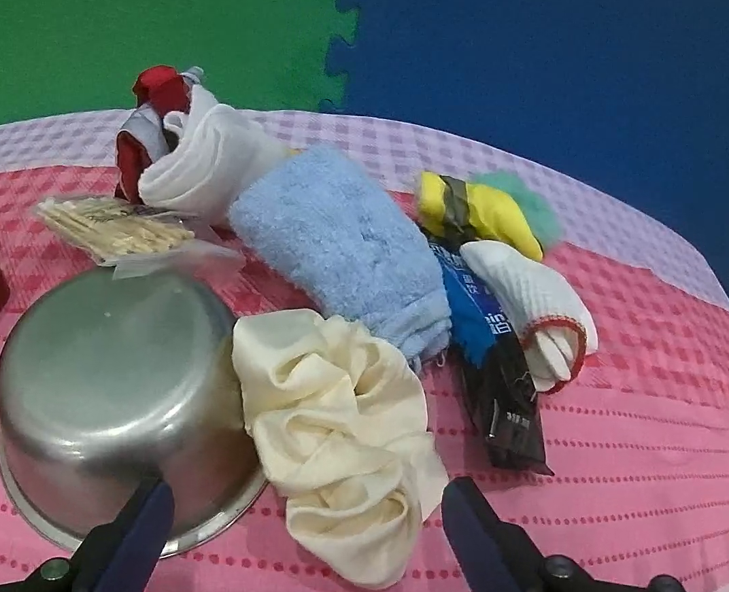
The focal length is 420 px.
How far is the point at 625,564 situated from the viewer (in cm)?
14.2

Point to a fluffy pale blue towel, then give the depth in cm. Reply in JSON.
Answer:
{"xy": [347, 250], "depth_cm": 18.2}

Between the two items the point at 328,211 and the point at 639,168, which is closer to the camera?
the point at 328,211

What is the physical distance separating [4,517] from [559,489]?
244 mm

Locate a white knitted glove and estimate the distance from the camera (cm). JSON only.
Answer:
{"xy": [530, 298], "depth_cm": 19.5}

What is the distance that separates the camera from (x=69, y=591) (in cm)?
4.8

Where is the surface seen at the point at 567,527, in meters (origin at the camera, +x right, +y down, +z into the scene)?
(0.097, 0.098, 0.153)

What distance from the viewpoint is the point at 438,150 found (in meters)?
0.400

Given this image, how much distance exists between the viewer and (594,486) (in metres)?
0.171

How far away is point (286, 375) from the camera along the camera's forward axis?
4.87 inches

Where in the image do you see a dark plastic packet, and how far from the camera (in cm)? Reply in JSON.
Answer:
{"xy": [496, 386], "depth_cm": 17.2}

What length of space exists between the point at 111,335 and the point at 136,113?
13.3 centimetres

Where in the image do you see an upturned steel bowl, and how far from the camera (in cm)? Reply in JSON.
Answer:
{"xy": [115, 386], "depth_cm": 11.4}

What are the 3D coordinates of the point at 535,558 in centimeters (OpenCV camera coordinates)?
(3.8, 5.2, 7.0)

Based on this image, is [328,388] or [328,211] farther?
[328,211]

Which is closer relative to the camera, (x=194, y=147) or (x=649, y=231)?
(x=194, y=147)

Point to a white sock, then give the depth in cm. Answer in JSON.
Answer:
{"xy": [204, 162], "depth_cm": 18.2}

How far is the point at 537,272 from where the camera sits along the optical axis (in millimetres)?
222

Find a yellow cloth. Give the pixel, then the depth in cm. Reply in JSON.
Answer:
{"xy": [483, 216], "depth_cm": 25.0}

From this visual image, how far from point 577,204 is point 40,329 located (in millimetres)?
474

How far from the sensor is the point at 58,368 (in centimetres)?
11.3

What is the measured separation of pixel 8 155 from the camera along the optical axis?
0.299 metres
